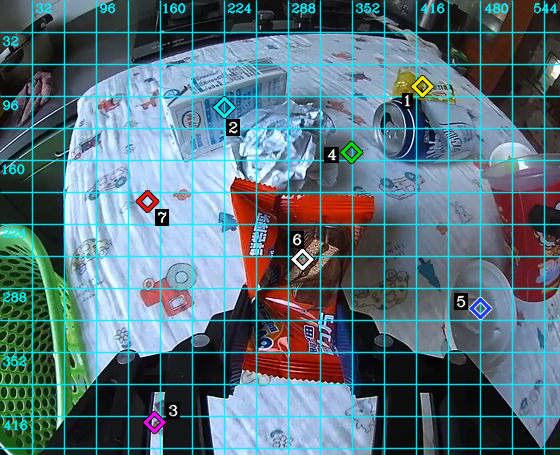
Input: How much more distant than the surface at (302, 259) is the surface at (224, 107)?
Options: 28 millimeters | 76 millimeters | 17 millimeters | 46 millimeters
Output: 76 millimeters
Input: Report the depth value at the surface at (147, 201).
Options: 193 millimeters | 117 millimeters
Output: 193 millimeters
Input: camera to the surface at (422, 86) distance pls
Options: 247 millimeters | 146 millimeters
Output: 247 millimeters
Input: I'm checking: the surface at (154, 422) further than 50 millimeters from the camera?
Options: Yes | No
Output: Yes
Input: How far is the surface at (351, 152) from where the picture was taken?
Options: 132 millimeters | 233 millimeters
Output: 233 millimeters
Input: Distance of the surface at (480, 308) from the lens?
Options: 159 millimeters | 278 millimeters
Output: 159 millimeters
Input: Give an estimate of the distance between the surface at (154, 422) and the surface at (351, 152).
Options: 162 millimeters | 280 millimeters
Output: 280 millimeters
